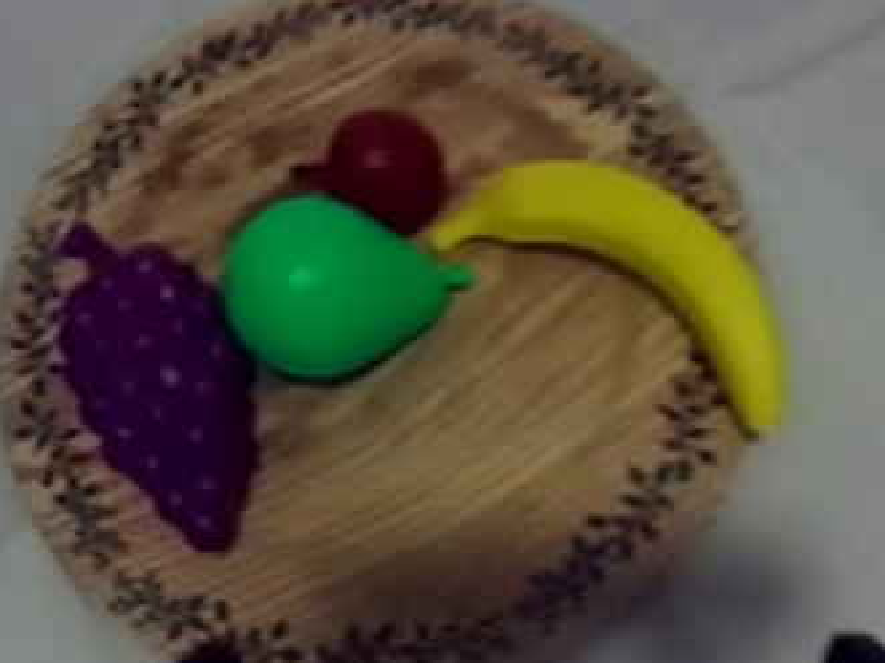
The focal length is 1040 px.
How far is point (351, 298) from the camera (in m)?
0.350
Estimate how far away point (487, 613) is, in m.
0.357
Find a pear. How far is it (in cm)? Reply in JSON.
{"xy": [330, 287], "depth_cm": 34.6}
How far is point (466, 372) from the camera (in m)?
0.392
